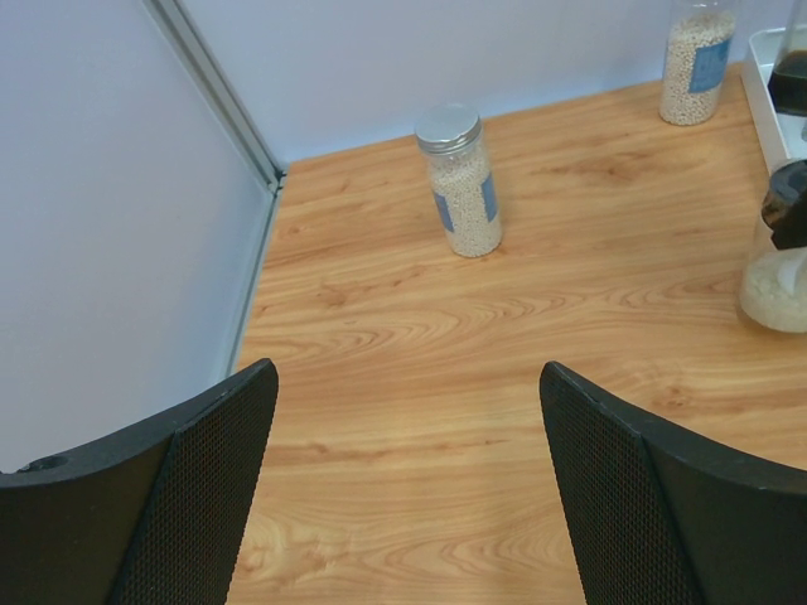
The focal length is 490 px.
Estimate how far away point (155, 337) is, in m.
0.50
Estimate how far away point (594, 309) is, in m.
0.45
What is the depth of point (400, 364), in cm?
47.1
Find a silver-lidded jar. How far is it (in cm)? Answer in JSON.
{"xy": [460, 183], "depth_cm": 44.7}
